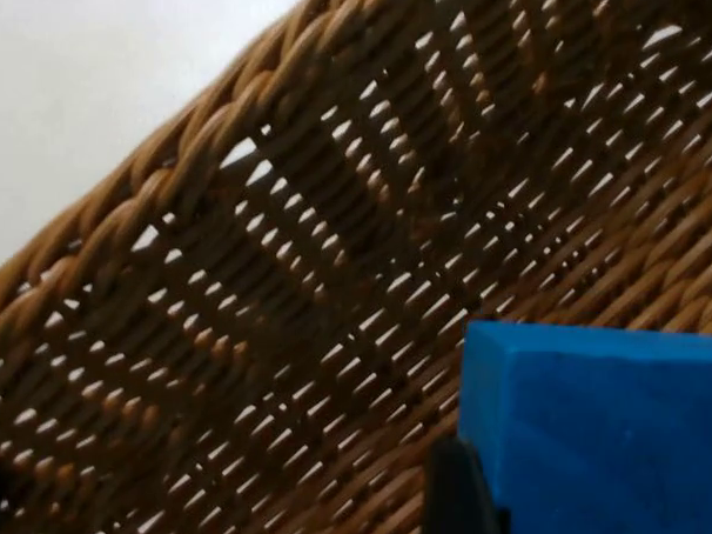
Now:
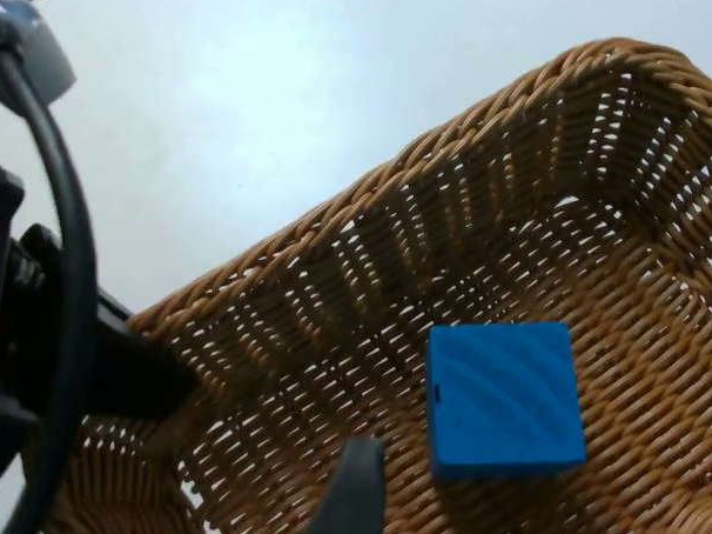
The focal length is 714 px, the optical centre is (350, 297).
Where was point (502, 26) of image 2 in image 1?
out of view
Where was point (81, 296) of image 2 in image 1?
moved
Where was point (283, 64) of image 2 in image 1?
out of view
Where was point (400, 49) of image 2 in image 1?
out of view
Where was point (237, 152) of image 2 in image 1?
[164, 82]
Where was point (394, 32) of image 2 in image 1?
out of view
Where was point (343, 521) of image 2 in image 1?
on the gripper
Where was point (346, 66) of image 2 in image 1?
out of view
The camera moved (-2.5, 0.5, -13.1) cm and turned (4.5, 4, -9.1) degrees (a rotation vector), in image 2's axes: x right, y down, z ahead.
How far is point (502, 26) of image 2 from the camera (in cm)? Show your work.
In image 1: out of view, so can't triangulate
Depth ~ 52.4 cm
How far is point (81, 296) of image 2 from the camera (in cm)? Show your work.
In image 1: it moved, so can't triangulate
Depth ~ 20.8 cm
